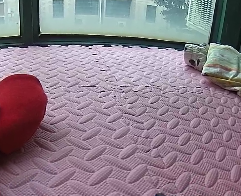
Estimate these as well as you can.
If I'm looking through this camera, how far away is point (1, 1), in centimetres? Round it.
approximately 63 centimetres
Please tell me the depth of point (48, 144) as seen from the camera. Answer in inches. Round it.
approximately 11 inches
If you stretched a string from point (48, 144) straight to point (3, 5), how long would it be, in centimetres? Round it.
approximately 56 centimetres
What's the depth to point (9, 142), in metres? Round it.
approximately 0.23 metres
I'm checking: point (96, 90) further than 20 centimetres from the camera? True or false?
true
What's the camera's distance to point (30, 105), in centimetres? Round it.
approximately 27 centimetres
